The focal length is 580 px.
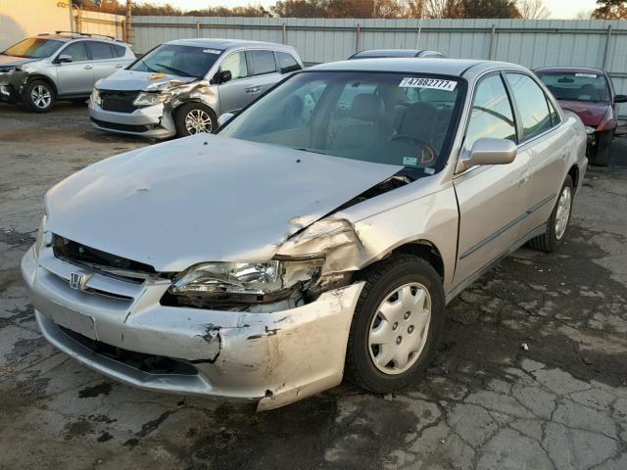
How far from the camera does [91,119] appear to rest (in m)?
10.0

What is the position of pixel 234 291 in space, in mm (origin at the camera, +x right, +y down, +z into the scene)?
(-322, 230, 2354)

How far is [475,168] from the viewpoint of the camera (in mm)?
3414

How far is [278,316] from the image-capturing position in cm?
230

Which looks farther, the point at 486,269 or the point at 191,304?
the point at 486,269

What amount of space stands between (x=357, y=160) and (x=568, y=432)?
69.4 inches

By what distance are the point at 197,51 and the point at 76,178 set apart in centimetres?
748

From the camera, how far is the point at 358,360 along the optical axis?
2.64 metres

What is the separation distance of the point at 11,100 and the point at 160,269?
1193 cm

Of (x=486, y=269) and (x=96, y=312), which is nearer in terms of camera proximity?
(x=96, y=312)

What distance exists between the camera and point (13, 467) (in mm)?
2348

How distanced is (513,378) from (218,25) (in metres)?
19.2

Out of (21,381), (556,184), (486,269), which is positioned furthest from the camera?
(556,184)

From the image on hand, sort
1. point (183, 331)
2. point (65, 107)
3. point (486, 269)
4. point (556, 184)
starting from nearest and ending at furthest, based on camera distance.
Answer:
point (183, 331)
point (486, 269)
point (556, 184)
point (65, 107)

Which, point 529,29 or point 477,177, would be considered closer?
point 477,177

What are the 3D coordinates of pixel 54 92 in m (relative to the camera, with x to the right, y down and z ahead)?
(-5.79, -3.18, 12.89)

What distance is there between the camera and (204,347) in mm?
2260

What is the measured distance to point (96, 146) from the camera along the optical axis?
9672 mm

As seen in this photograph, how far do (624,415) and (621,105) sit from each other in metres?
15.9

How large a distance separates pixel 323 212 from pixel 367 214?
8.7 inches

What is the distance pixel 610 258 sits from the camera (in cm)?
512

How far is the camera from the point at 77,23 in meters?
20.1

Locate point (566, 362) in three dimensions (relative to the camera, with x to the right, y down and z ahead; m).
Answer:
(1.47, 0.74, 3.36)
